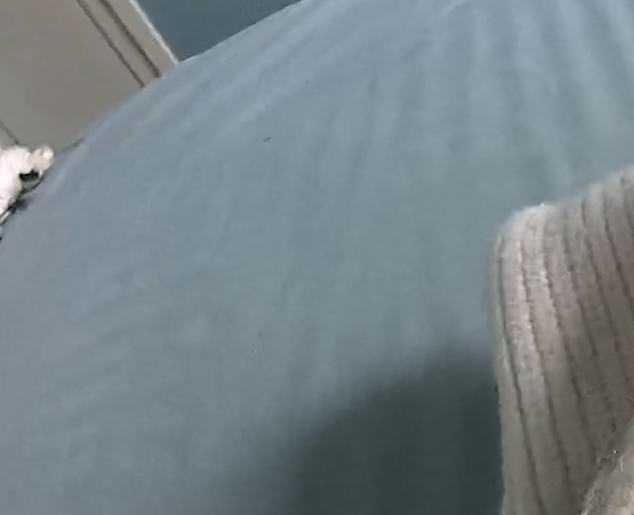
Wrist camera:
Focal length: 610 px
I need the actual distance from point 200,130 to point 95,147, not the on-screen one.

Roughly 24.2 cm.

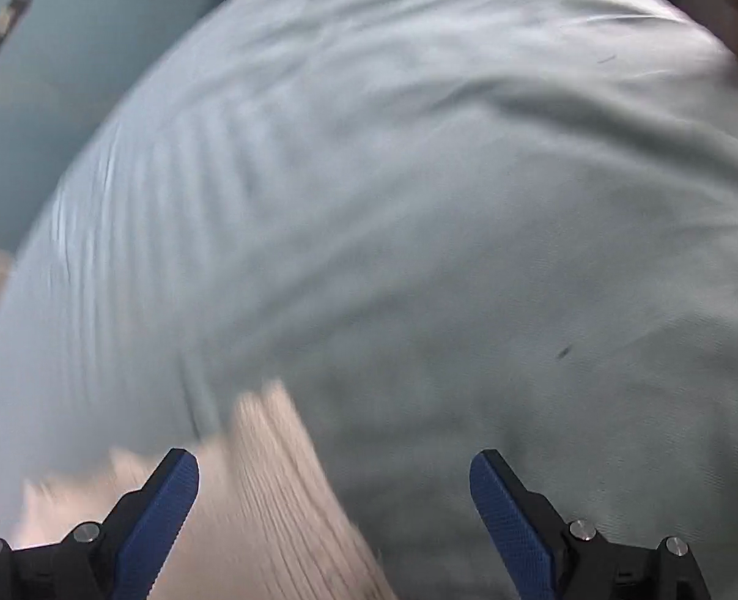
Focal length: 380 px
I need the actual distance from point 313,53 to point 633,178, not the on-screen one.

Roughly 22.2 cm.

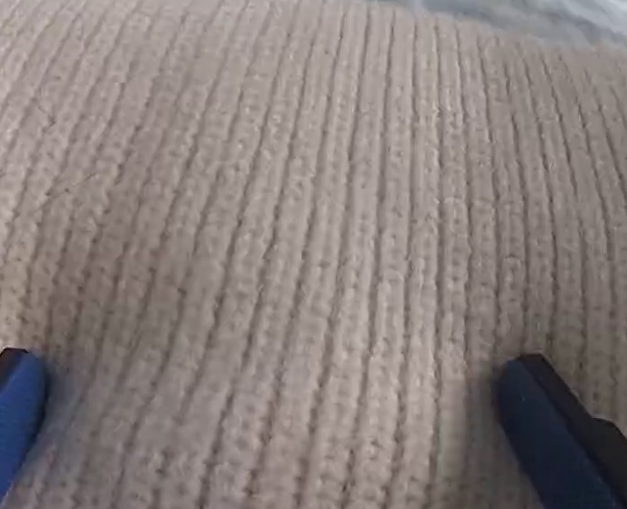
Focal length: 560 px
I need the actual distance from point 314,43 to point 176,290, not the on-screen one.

Roughly 8.1 cm.

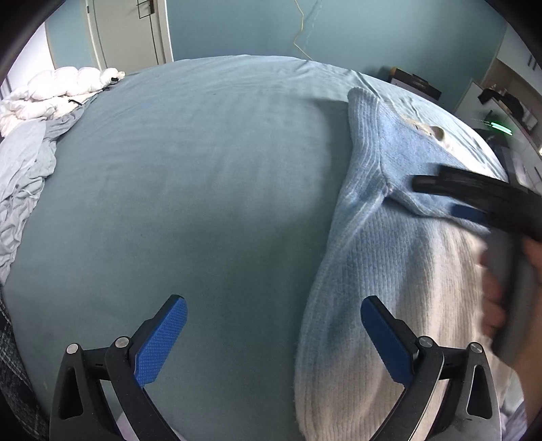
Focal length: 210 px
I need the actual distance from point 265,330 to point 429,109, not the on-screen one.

Roughly 78.3 cm.

